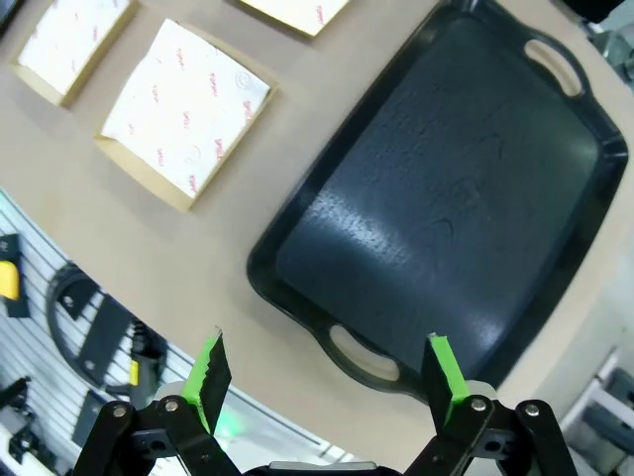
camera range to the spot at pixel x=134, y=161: 0.316m.
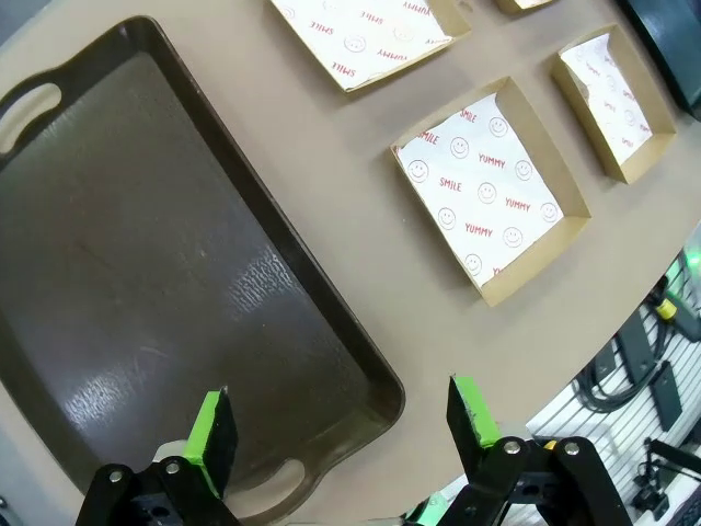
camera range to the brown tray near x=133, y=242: 0.272m.
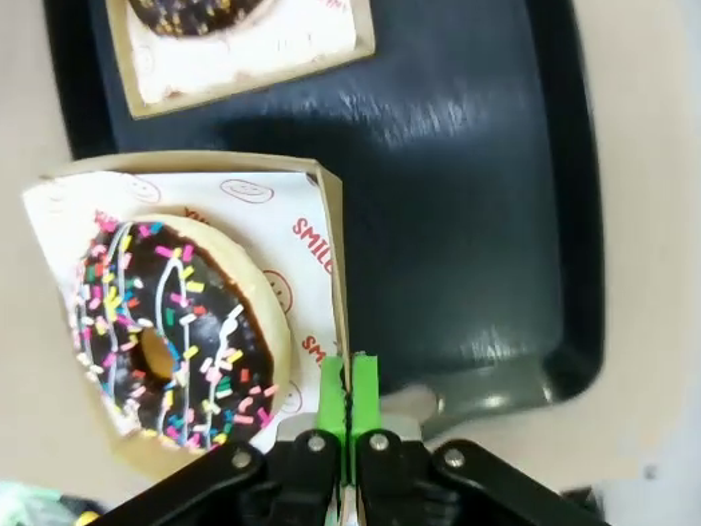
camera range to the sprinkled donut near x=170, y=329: 0.149m.
